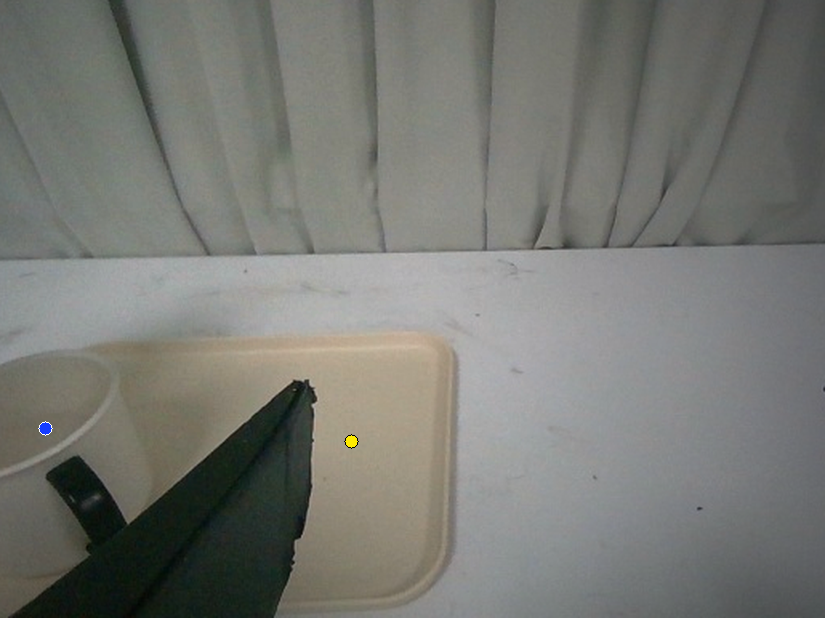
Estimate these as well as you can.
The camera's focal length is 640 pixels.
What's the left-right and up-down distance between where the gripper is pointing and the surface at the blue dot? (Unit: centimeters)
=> Roughly 28.7 cm left and 22.6 cm down.
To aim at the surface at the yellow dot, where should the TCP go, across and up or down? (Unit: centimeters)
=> 10.6 cm left and 26.3 cm down.
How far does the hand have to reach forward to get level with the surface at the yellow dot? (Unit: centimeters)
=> 22.9 cm forward.
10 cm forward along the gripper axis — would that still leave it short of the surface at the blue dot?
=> yes
